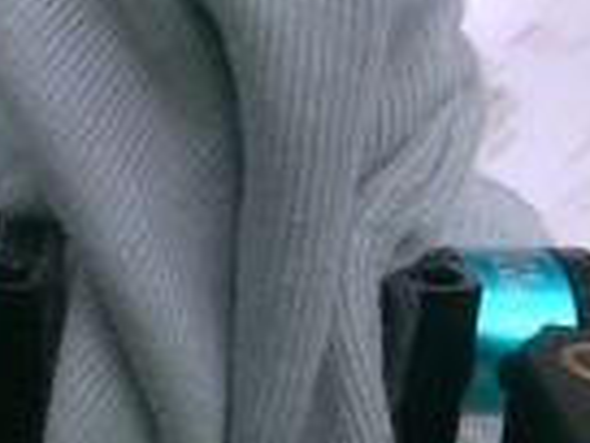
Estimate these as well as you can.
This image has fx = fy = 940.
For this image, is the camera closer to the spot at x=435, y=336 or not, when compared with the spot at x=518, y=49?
yep

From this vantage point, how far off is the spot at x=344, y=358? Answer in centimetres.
9.0 cm

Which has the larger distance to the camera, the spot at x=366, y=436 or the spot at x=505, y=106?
the spot at x=505, y=106

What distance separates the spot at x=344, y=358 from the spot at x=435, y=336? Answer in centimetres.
0.8 cm

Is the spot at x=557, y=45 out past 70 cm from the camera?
nope

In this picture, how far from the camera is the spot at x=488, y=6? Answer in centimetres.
41.6 cm

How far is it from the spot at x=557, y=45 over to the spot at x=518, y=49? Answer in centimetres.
1.6 cm

